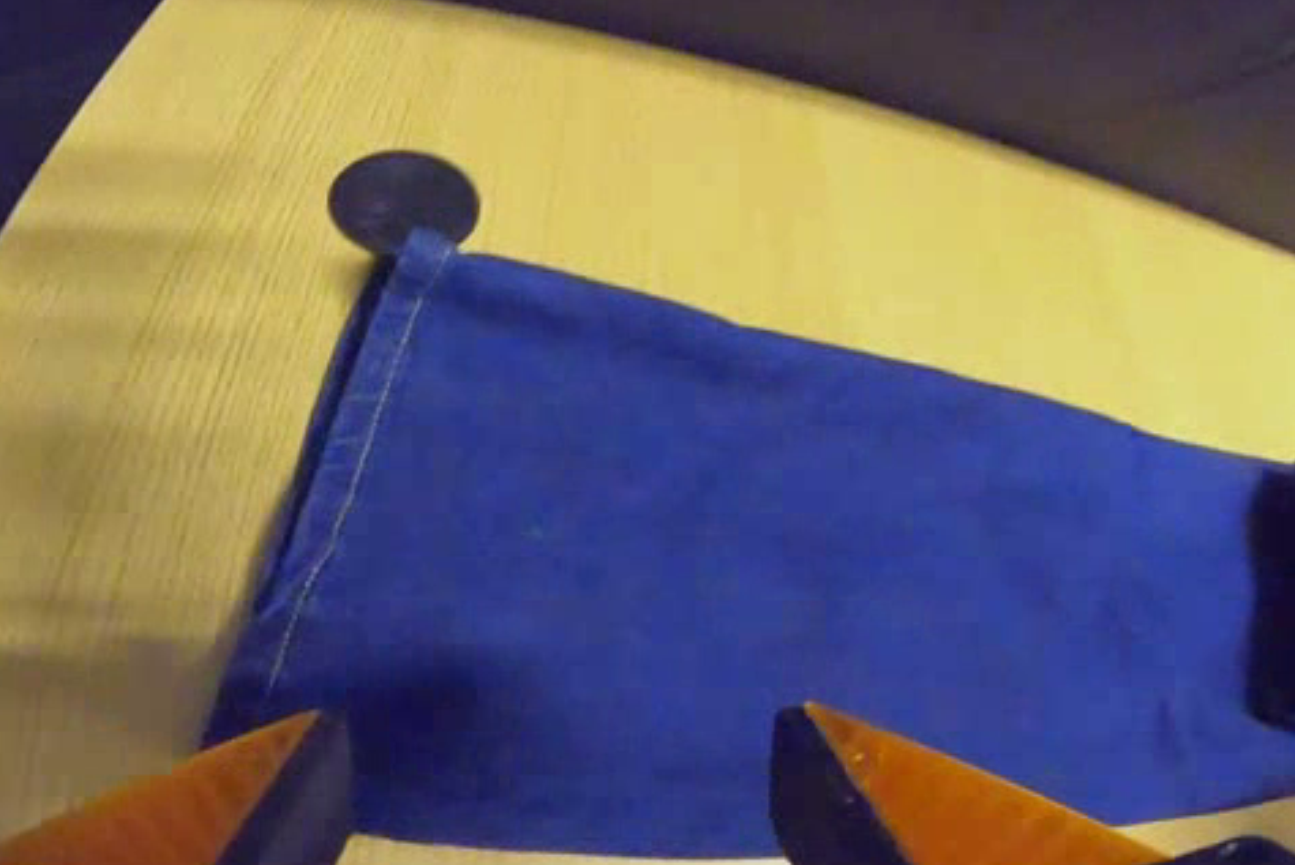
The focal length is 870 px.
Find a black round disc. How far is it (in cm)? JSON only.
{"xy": [402, 200], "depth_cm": 30.3}
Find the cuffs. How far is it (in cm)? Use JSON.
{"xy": [347, 454], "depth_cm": 24.9}
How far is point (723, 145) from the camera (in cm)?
34.8
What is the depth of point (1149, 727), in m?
0.241
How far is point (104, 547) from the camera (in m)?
0.220
